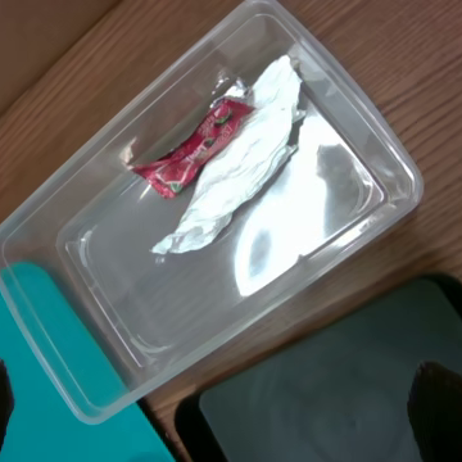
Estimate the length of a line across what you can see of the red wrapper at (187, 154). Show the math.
Actual size: about 12.0 cm
Opposite edges: (151, 184), (249, 105)
Size in pixels = sqrt((249 - 151)^2 + (184 - 105)^2) = 126 px
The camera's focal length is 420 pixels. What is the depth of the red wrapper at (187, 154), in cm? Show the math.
Distance = focal length * actual size / size in pixels = 420 * 12.0 / 126 = 40.0 cm
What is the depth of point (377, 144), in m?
0.287
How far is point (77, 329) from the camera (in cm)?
43.9
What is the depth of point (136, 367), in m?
0.427
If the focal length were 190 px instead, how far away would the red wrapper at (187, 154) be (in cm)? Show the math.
Distance = focal length * actual size / size in pixels = 190 * 12.0 / 126 = 18.1 cm
